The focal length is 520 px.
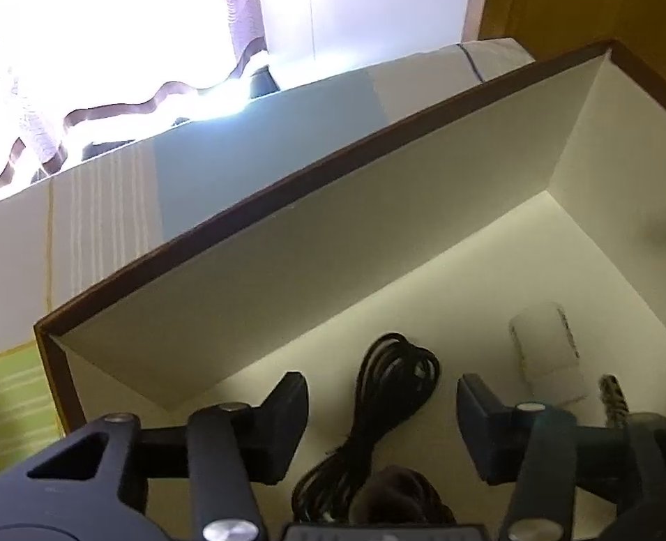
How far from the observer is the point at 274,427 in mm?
107

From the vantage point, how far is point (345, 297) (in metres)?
0.235

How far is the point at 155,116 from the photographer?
4.162 feet

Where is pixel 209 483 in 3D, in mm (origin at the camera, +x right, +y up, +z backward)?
(-20, -33, -75)

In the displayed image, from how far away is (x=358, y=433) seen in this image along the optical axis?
215mm

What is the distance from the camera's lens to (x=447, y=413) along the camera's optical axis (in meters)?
0.226

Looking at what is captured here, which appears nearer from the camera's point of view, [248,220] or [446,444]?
[248,220]

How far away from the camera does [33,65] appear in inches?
37.88

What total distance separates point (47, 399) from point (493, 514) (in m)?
0.226

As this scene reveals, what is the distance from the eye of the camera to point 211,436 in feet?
0.298

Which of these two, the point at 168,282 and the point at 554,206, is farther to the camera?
the point at 554,206

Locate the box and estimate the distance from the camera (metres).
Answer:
(326, 246), 0.187 metres

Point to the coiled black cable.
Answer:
(388, 392)

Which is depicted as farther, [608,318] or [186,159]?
[186,159]

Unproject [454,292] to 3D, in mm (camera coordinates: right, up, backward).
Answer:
(60, -11, -252)

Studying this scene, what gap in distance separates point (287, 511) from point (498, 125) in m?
0.181

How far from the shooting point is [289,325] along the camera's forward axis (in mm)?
225

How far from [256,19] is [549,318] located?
44.80 inches

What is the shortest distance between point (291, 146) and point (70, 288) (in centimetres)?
15.3
